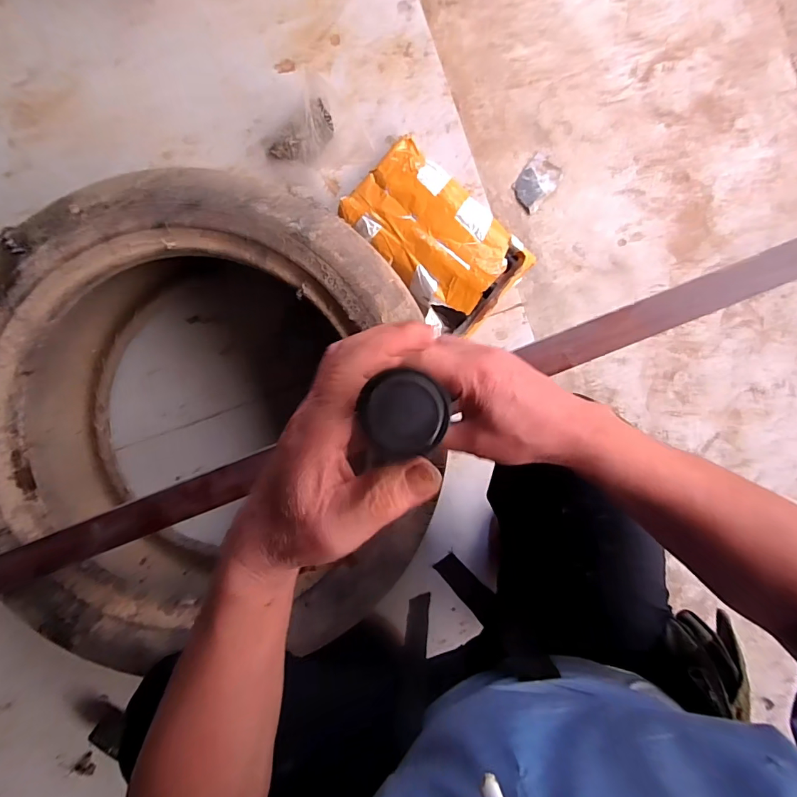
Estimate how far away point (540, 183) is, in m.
0.830
